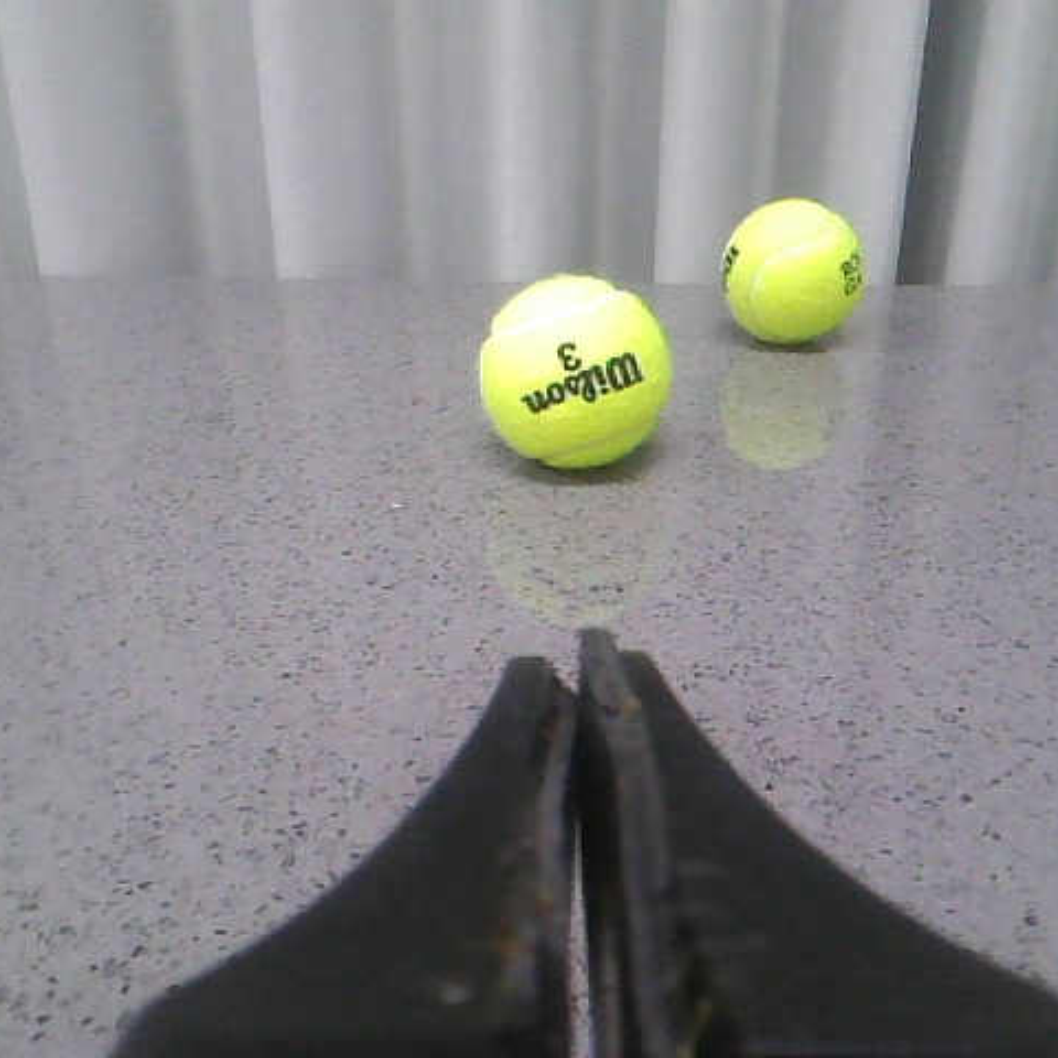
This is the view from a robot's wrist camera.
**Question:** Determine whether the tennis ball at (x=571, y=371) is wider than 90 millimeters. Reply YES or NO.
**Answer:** NO.

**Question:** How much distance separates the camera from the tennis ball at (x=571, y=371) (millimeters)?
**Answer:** 345

